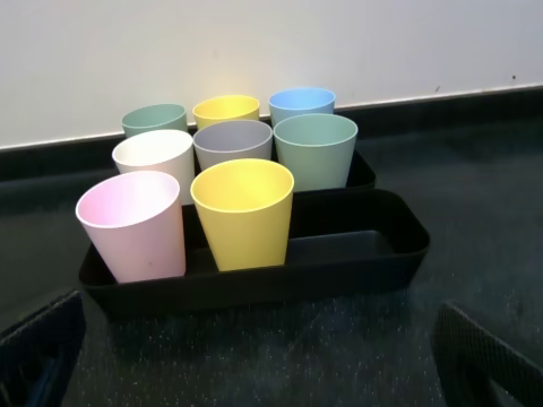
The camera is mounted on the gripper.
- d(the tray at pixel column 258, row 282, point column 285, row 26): 12.5 in
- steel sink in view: nope
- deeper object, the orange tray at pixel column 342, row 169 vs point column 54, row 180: no orange tray in view
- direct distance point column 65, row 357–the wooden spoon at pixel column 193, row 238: not in frame
